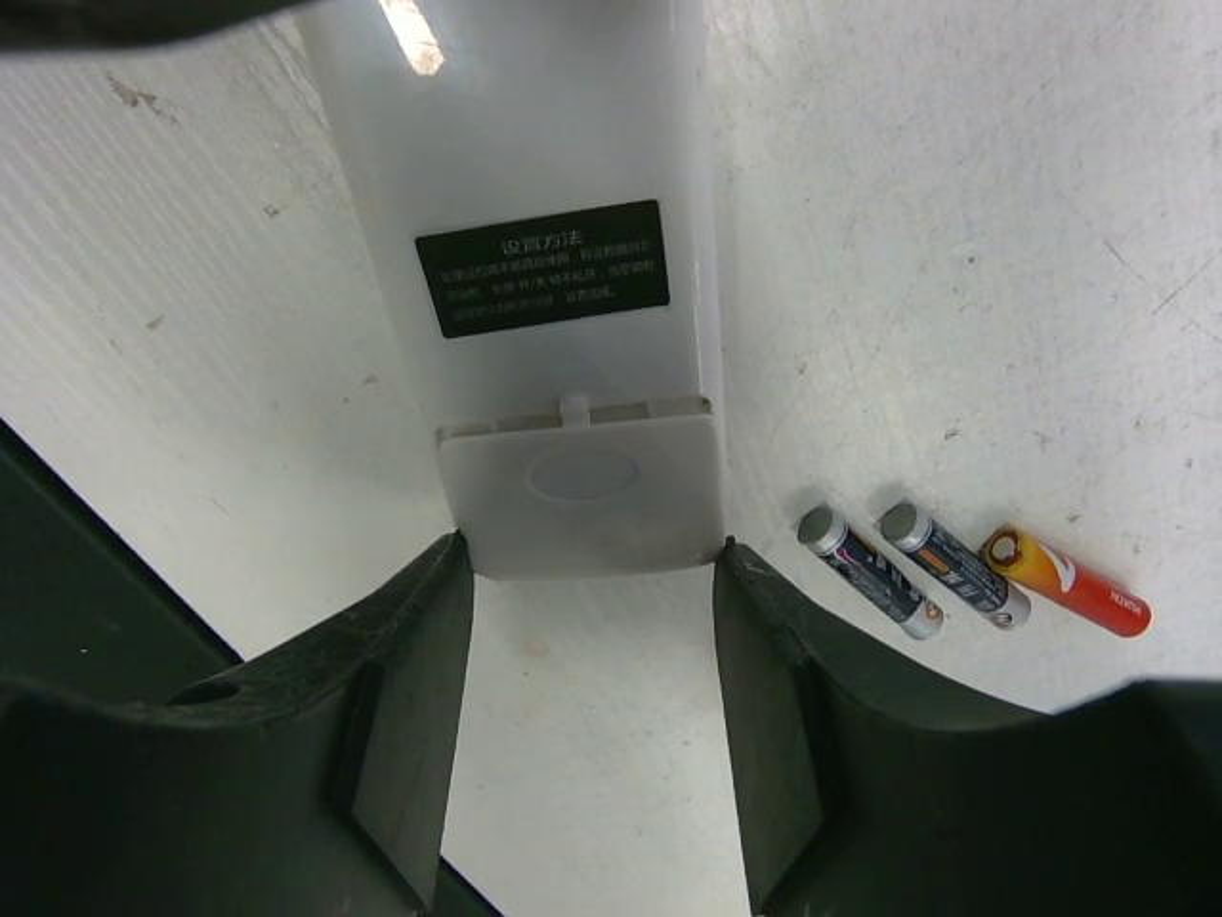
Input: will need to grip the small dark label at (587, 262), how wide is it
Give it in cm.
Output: 1.6 centimetres wide.
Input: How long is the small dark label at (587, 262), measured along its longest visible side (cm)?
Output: I'd put the small dark label at (587, 262) at 3.6 centimetres.
